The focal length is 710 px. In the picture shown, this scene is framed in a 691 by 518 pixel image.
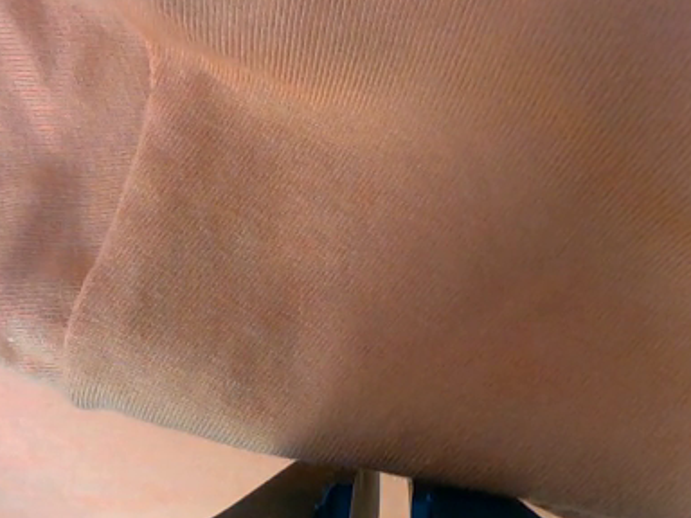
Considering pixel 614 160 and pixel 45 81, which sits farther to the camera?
pixel 45 81

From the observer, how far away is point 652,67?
0.09 m

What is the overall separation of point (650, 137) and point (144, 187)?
7.0 centimetres

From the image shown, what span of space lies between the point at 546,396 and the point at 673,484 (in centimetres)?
2.3

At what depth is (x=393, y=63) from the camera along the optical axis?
0.09m

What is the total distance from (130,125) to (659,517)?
9.7 cm

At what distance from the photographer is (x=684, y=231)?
9.3 cm

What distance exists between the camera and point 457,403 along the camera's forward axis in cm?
10.0

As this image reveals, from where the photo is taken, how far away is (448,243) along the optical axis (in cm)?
9.7

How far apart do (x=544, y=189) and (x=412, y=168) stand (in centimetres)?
1.8

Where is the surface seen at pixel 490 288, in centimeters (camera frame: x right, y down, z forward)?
(2.0, 0.4, 9.8)

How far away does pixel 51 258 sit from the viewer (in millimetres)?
114

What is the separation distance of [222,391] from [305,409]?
0.041 ft

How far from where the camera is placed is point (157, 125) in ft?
0.35

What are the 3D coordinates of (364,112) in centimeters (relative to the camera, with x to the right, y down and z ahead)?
(0.3, -2.0, 9.8)

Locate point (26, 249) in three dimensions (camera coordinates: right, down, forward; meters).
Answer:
(-0.048, -0.001, 0.114)

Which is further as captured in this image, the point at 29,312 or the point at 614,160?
the point at 29,312

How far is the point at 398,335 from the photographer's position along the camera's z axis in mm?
100

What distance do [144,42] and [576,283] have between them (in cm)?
7.1

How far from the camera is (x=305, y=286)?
10.2cm
